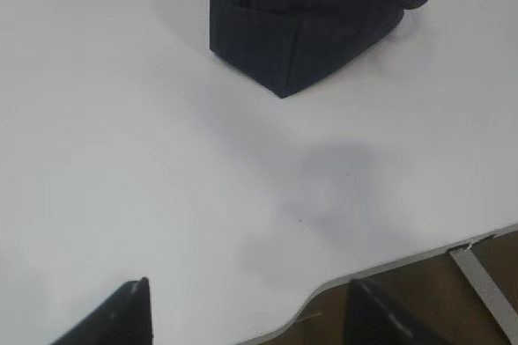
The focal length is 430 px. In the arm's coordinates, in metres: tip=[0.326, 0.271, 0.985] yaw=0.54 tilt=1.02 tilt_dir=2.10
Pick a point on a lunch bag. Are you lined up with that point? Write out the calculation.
Lunch bag: at (298, 40)
Going straight down, the gripper lands: below the image
Gap right in the image ≈ 0.055 m
Gap up in the image ≈ 0.343 m
Image right, in the arm's axes = (cos(yaw), sin(yaw)) = (cos(0.54), sin(0.54)) = (0.858, 0.514)
Image up, in the arm's axes = (-sin(yaw), cos(yaw)) = (-0.514, 0.858)
Move = gap right · image right + gap up · image up = 0.055 · (0.858, 0.514) + 0.343 · (-0.514, 0.858) = (-0.129, 0.323) m
New position = tip + move = (0.326, 0.271) + (-0.129, 0.323) = (0.197, 0.594) m
Length of the move = √((-0.129)² + 0.323²) = 0.348 m
Lined up (within 0.02 m)? 0.348 ≥ 0.02, so no
